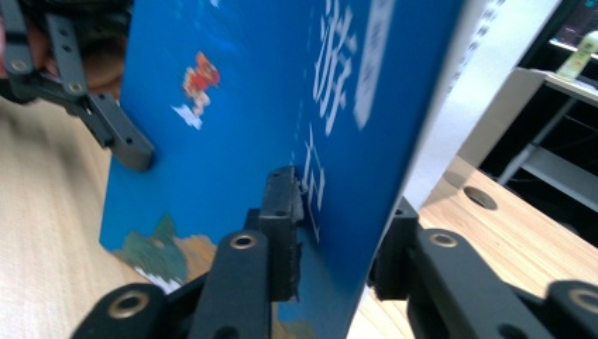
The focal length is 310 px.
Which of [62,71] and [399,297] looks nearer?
[399,297]

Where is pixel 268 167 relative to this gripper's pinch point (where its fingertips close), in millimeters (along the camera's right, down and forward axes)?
(-22, -8, 27)

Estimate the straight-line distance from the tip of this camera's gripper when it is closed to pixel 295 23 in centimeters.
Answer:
7.0

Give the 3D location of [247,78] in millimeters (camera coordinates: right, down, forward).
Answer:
(-23, -42, 141)

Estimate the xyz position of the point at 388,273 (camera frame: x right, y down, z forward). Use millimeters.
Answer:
(23, 26, 78)

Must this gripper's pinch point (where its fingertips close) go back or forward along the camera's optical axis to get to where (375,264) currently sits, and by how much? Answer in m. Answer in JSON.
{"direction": "back", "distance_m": 0.033}

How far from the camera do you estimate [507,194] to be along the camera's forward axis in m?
0.463

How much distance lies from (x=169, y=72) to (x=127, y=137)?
4.0 cm

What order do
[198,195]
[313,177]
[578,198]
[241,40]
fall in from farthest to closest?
[578,198] > [198,195] > [241,40] > [313,177]

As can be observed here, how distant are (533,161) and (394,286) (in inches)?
80.55

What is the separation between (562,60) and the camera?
1372mm

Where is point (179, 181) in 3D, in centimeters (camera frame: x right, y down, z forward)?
(-6.5, 0.6, 16.7)

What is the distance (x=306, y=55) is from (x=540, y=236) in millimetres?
430

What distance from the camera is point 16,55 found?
0.150 meters

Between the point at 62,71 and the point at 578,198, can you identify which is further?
the point at 578,198

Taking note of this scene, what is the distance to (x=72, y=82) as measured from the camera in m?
0.153

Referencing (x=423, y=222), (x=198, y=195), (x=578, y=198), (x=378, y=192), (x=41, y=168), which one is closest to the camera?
(x=378, y=192)

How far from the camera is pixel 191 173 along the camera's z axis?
0.163 m

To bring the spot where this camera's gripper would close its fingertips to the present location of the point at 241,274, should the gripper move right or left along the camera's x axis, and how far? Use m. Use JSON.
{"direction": "left", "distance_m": 0.020}

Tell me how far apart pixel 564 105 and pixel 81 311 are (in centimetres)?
204.9

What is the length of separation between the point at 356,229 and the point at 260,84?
0.092 meters

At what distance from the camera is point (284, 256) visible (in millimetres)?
75

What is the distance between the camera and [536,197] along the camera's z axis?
1.828 meters

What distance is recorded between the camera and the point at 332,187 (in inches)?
3.19

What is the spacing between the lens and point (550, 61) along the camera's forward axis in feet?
4.591

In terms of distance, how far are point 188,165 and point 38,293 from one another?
0.390ft

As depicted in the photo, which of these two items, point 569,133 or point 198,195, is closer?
point 198,195
